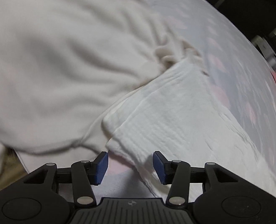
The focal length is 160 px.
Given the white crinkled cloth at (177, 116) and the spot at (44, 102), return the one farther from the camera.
white crinkled cloth at (177, 116)
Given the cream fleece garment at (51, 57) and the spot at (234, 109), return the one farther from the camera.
spot at (234, 109)
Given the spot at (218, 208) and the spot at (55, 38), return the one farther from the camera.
spot at (55, 38)
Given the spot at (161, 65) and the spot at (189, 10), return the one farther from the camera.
spot at (189, 10)
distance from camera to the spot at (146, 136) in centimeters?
18.9
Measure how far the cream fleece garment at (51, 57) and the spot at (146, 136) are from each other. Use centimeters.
13.9
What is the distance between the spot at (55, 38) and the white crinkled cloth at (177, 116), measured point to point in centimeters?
18.8
